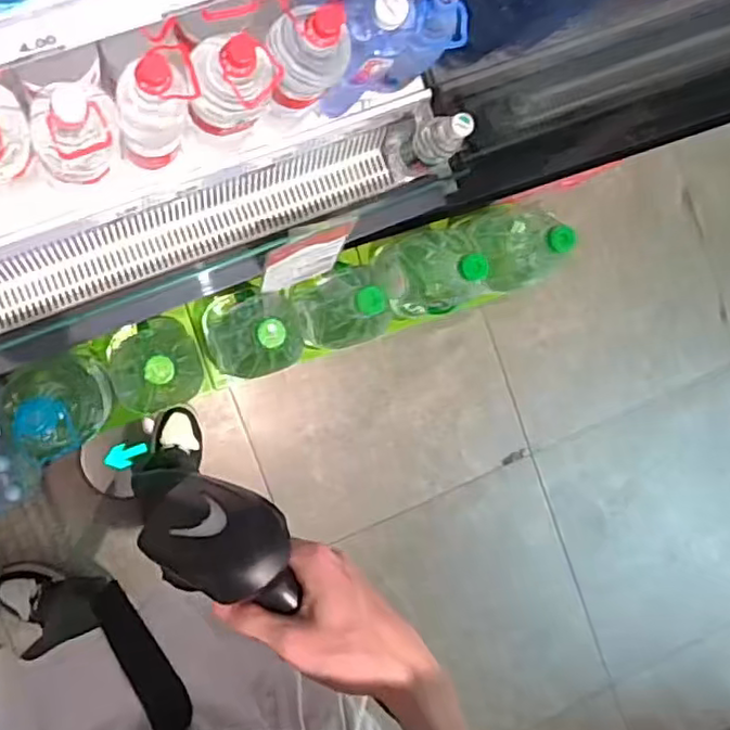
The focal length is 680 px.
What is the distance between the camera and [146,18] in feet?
2.059

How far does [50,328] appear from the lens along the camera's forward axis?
1.023 m

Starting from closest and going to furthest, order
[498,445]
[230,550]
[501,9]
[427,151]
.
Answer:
[230,550], [501,9], [427,151], [498,445]

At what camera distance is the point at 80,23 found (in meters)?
0.596

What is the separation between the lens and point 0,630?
1259mm

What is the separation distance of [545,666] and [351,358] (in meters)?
0.830

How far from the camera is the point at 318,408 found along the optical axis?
1.492 m

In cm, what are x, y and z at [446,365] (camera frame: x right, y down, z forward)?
(16.5, -0.4, 158.9)

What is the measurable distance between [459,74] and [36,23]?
0.682 meters

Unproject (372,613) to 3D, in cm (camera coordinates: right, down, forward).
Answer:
(0.0, 14.6, 41.6)

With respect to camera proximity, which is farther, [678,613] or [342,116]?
[678,613]

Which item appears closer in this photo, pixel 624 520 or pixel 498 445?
pixel 498 445

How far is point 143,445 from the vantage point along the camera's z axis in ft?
4.414

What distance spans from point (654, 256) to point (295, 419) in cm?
98.8

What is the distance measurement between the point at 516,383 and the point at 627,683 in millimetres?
883

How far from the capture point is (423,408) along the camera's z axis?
62.29 inches

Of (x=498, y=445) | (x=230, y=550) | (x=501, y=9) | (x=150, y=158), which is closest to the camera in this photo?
(x=230, y=550)

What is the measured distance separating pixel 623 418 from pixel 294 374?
81.7 cm

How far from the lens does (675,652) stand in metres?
1.916

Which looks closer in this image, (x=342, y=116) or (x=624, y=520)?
(x=342, y=116)

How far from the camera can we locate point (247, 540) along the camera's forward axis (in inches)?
16.33

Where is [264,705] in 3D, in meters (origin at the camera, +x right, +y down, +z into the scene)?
(-0.079, 0.247, 0.502)

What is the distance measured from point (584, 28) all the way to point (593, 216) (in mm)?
642
